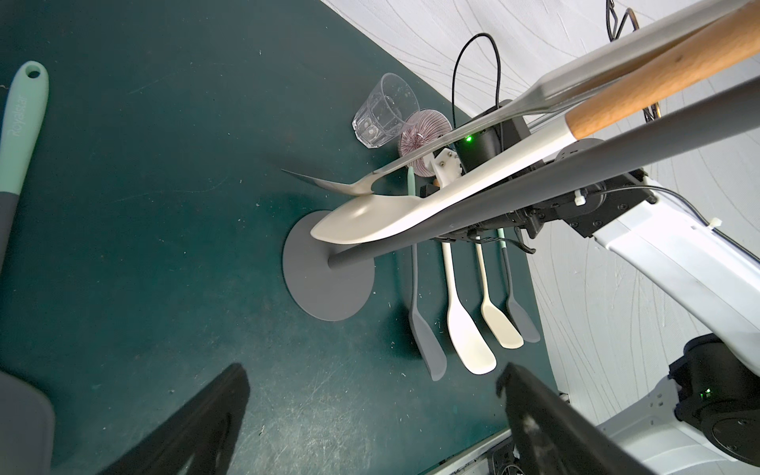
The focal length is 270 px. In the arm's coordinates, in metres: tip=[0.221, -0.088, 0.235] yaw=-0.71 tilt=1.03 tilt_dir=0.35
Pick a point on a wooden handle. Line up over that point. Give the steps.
Wooden handle: pixel (669, 75)
Spot straight below the gripper: (229, 355)
Error right in the picture ≈ 0.078 m
Error up in the picture ≈ 0.106 m
Picture right, in the arm's axes = (cos(yaw), sin(yaw)) = (cos(-0.71), sin(-0.71)) = (0.758, -0.652)
Picture up, in the arm's axes = (-sin(yaw), cos(yaw)) = (0.652, 0.758)
Move = error right × picture right + error up × picture up = 0.078 × (0.758, -0.652) + 0.106 × (0.652, 0.758) = (0.128, 0.029) m
New position = tip + move = (0.221, -0.088) + (0.128, 0.029) = (0.349, -0.059) m
Distance to move = √(0.128² + 0.029²) = 0.131 m
Lined up already (within 0.02 m)? 0.131 ≥ 0.02, so no
